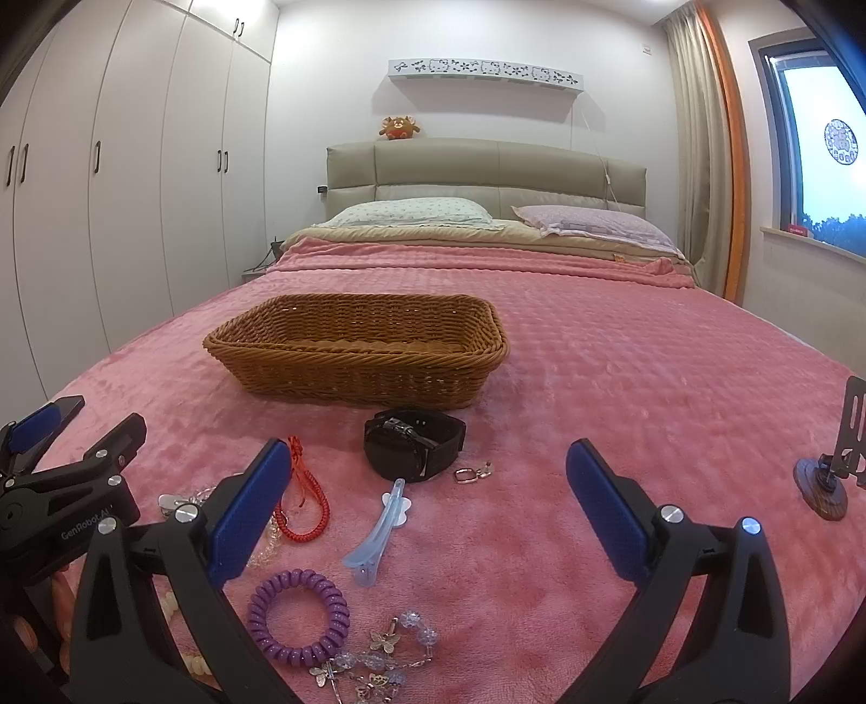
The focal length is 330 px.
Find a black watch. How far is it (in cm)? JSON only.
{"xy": [407, 443], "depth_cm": 20.3}
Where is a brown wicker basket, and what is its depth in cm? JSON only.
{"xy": [416, 331], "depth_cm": 41.1}
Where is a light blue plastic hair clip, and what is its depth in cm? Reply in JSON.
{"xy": [362, 560], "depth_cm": 13.6}
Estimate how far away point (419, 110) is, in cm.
159.9
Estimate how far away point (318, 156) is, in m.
1.719
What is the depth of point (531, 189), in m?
1.594
